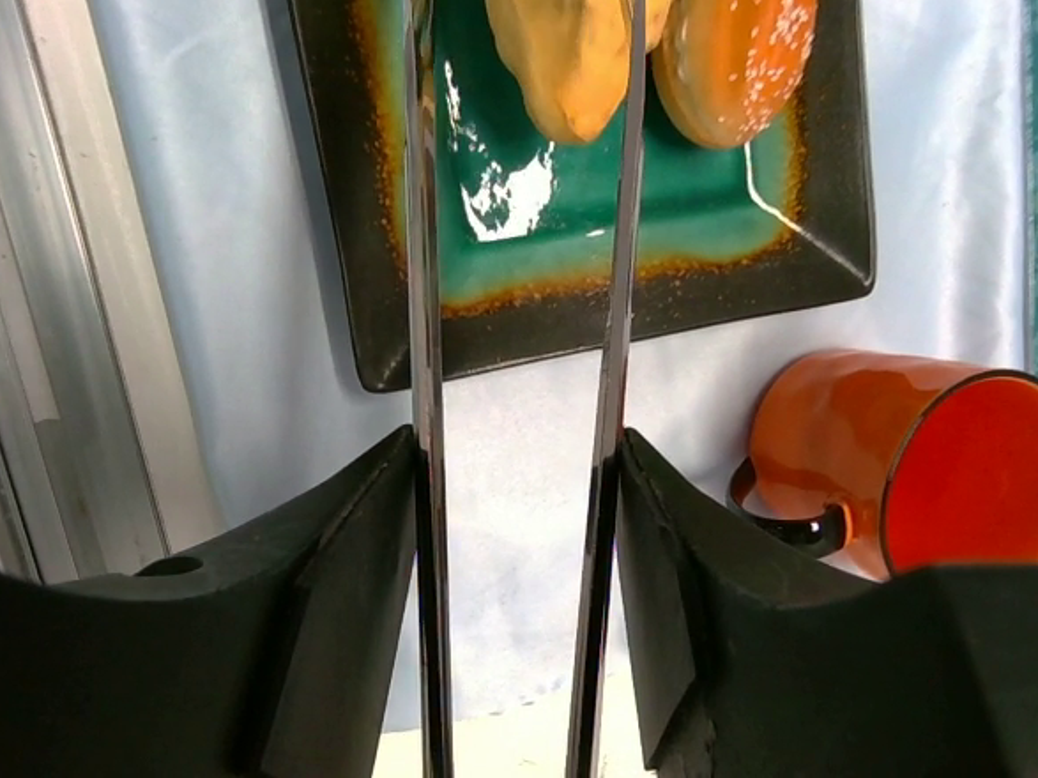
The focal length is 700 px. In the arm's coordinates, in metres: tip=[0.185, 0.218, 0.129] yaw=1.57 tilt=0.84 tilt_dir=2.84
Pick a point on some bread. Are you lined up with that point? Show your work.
Bread: pixel (573, 9)
Going straight down, the gripper lands at: (442, 387)
Offset right in the picture ≈ 0.030 m
Offset up in the picture ≈ 0.113 m
Picture right, in the arm's axes = (cos(yaw), sin(yaw)) = (cos(1.57), sin(1.57)) = (0.001, 1.000)
Picture up, in the arm's axes = (-sin(yaw), cos(yaw)) = (-1.000, 0.001)
Move = offset right × picture right + offset up × picture up = 0.030 × (0.001, 1.000) + 0.113 × (-1.000, 0.001) = (-0.113, 0.030) m
New position = tip + move = (0.185, 0.218) + (-0.113, 0.030) = (0.072, 0.248) m
Length of the move = √((-0.113)² + 0.030²) = 0.117 m
Lined up (within 0.02 m)? 0.117 ≥ 0.02, so no
